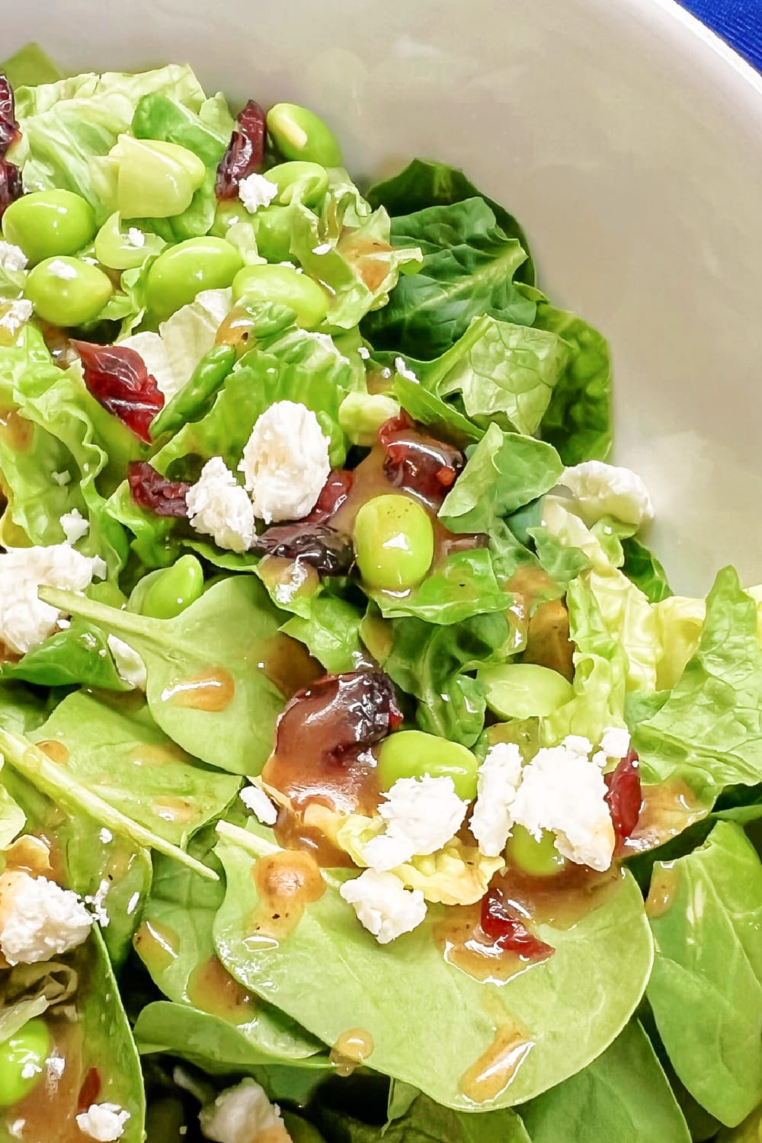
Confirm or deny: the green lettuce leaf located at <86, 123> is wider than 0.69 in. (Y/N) Y.
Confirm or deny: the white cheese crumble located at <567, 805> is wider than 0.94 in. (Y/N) N.
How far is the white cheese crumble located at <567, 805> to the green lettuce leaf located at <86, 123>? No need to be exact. 5 in.
